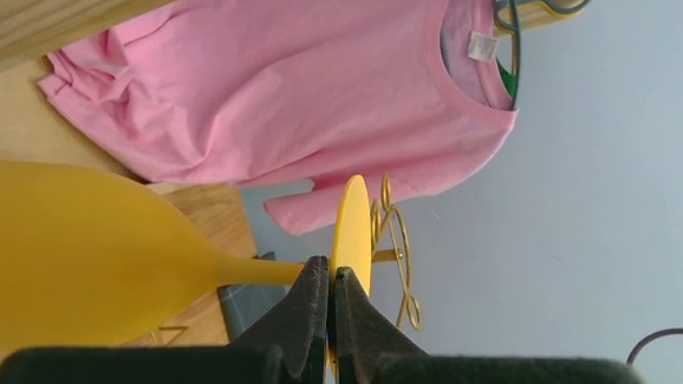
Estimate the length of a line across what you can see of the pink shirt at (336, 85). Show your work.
True span ≈ 46.7 cm
Edges: (131, 168), (490, 23)
Apparent span = √((490 − 131)² + (168 − 23)²) = 387 px
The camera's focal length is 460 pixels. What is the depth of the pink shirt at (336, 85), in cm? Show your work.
Depth = focal length × true span / apparent span = 460 × 46.7 / 387 = 55.5 cm
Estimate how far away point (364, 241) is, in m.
0.169
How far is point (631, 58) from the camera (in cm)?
66.3
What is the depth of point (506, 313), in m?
0.792
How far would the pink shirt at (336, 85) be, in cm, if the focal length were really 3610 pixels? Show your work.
Depth = focal length × true span / apparent span = 3610 × 46.7 / 387 = 435.6 cm
